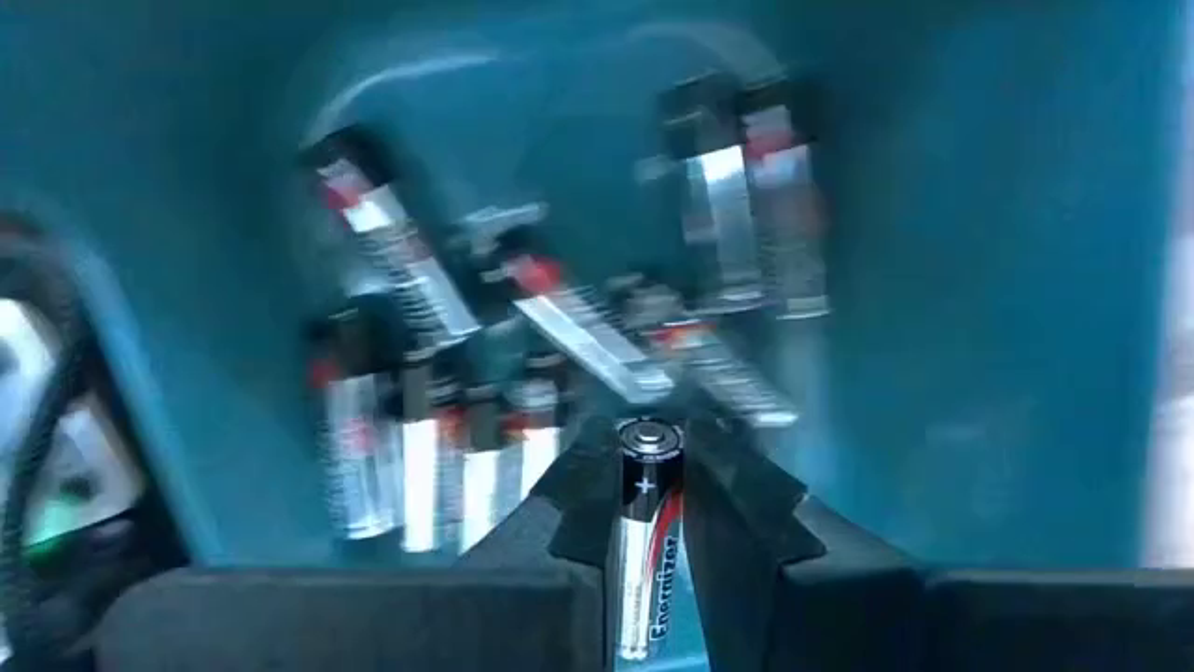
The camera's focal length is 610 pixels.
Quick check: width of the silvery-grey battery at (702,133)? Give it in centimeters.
About 1.5 centimeters

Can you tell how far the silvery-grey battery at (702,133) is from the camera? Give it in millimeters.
About 129 millimeters

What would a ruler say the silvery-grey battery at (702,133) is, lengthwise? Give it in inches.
About 2.0 inches

